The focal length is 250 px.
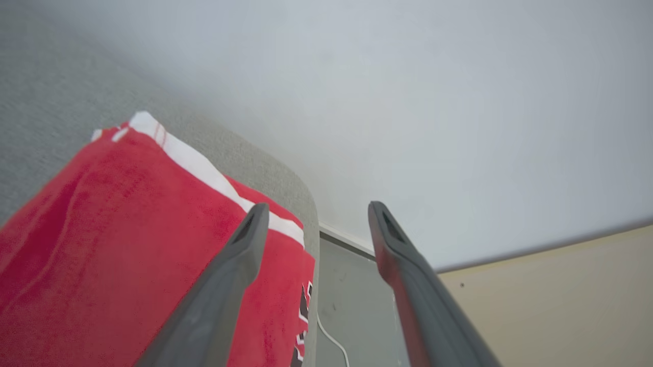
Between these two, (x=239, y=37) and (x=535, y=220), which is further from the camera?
(x=535, y=220)

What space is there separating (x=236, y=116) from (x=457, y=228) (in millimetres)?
548

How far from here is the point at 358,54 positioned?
323mm

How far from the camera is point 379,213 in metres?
0.10

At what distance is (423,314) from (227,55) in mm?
381

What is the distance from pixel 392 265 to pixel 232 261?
0.171ft

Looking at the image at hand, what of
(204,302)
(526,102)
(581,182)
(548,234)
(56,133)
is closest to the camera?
(204,302)

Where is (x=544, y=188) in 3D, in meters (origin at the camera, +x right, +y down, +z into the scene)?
(0.432, -0.029, 0.481)

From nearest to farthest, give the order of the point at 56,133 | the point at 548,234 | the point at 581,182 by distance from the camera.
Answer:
the point at 56,133 → the point at 581,182 → the point at 548,234

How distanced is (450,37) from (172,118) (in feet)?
1.10

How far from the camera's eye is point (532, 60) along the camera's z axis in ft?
1.04

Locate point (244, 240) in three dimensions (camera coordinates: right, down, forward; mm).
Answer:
(-30, 13, 89)

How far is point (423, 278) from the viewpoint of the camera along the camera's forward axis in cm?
7.2

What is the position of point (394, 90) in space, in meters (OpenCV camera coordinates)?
(0.098, -0.163, 0.360)

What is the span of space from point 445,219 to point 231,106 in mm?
510

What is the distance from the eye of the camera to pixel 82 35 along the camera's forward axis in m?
0.30

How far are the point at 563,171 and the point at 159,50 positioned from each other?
691 mm

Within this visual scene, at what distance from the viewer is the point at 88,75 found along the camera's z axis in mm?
191

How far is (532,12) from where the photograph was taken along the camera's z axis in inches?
10.88

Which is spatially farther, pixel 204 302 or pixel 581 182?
pixel 581 182

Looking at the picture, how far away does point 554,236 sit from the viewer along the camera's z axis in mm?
592

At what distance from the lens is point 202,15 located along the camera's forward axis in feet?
0.95

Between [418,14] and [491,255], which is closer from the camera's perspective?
[418,14]
